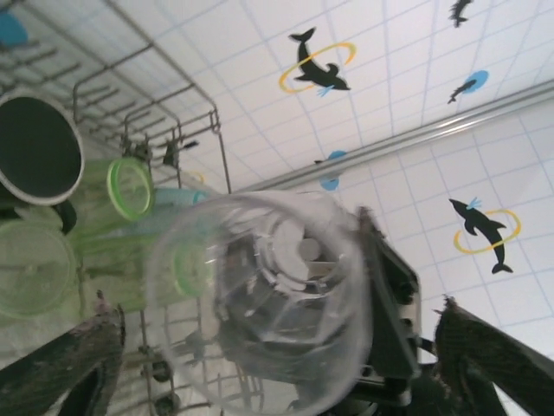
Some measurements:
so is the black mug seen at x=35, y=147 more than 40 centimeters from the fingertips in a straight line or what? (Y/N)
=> N
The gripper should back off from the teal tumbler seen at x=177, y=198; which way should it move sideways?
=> right
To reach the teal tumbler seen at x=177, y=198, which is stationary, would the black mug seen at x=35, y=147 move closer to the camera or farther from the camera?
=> farther
